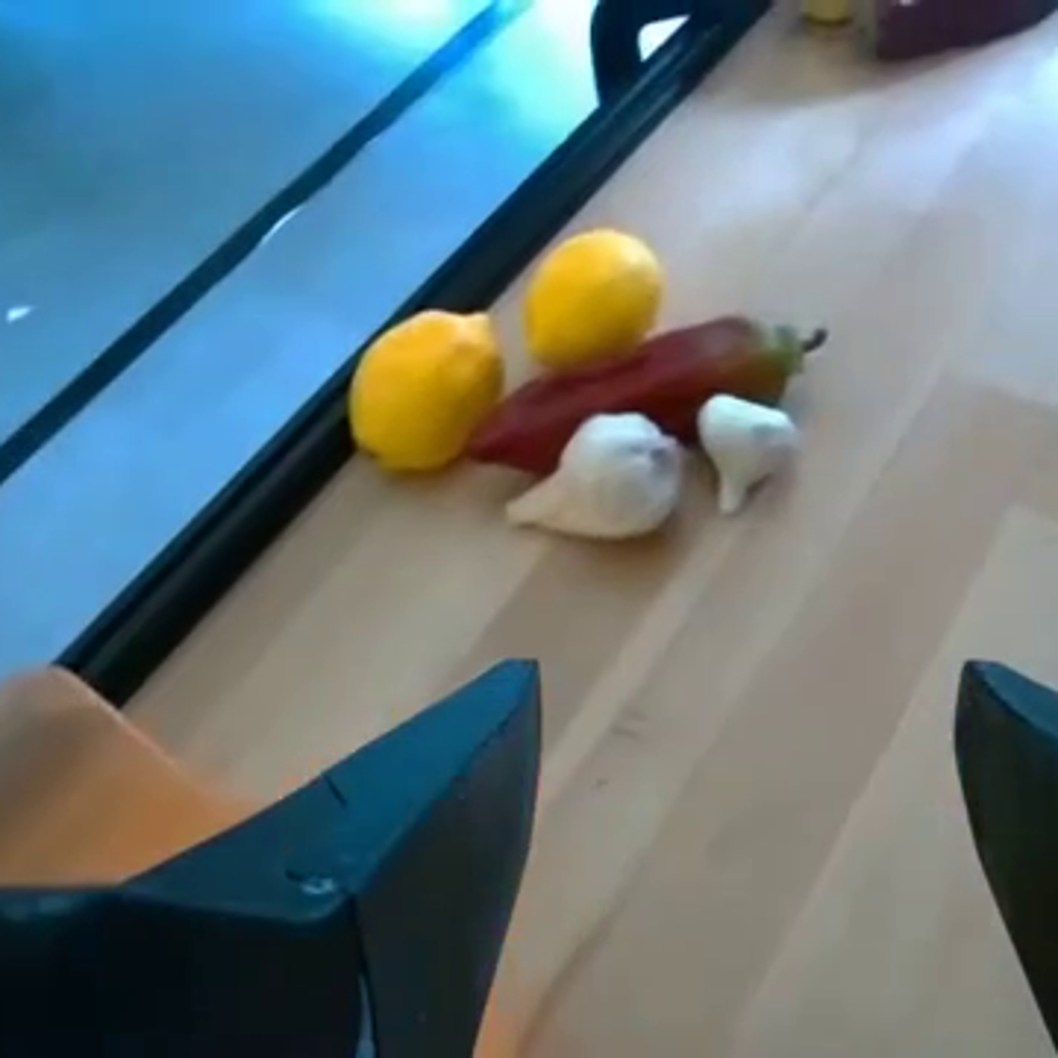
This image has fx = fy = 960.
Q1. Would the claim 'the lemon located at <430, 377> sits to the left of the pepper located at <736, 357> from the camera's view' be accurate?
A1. yes

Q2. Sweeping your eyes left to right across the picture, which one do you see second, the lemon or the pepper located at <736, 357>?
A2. the pepper

